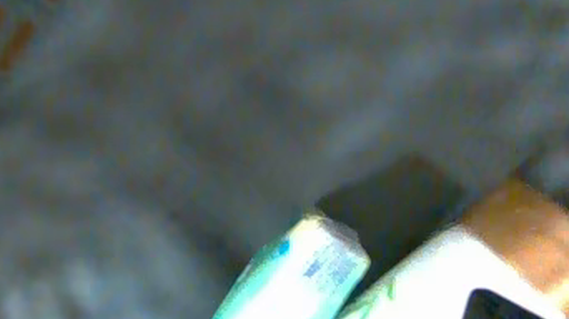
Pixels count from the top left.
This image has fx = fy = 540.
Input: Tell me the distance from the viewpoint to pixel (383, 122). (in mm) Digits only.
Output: 237
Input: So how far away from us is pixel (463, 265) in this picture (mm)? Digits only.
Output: 197
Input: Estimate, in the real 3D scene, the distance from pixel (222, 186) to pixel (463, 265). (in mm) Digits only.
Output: 99
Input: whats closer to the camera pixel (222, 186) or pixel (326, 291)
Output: pixel (326, 291)
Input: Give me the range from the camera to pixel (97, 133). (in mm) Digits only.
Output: 238
